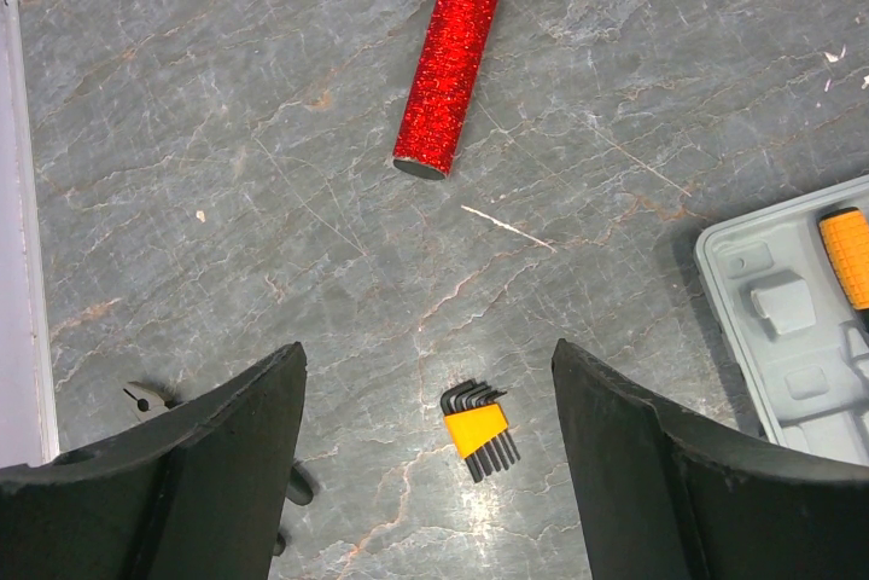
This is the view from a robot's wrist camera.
Measured against the claw, the thinner screwdriver seen at (859, 268) lies right.
For the fingertips to be even with the thinner screwdriver seen at (859, 268), the arm must advance 0.107 metres.
